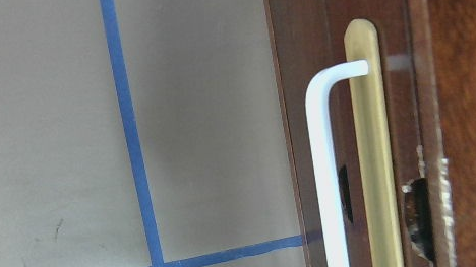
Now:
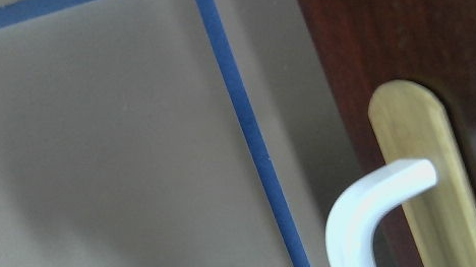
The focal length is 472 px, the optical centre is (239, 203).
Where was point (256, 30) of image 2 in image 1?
[141, 24]
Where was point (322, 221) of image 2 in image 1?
[168, 175]
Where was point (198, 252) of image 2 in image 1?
[67, 174]
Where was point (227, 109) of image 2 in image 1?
[108, 76]
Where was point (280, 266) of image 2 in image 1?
[128, 200]
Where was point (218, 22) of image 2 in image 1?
[112, 12]
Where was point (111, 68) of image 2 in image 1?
[26, 29]
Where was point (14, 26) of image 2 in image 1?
out of view
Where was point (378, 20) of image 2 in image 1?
moved
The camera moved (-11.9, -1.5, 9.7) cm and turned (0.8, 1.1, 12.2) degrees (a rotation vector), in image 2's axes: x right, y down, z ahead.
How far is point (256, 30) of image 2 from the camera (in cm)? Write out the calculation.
Match in image 1: (141, 24)
Lens distortion: small
With the camera's turn undone = (141, 24) rotated by (-0.8, -1.1, -12.2) degrees = (97, 56)
Shift in x = 97 - 256 = -159 px
Pixels from centre = 97 - 239 = -142 px
Depth = (focal length × move right - pixels from centre × move ahead) / shift = (472 × (-11.9) - (-142) × 9.7) / (-159) = (-5616.8 - (-1377.4)) / (-159) = -4239.4 / (-159) = 26.7 cm
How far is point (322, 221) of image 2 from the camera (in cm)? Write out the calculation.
Match in image 1: (168, 175)
Lens distortion: small
With the camera's turn undone = (168, 175) rotated by (-0.8, -1.1, -12.2) degrees = (155, 198)
Shift in x = 155 - 322 = -167 px
Pixels from centre = 155 - 239 = -84 px
Depth = (focal length × move right - pixels from centre × move ahead) / shift = (472 × (-11.9) - (-84) × 9.7) / (-167) = (-5616.8 - (-814.8)) / (-167) = -4802 / (-167) = 28.8 cm
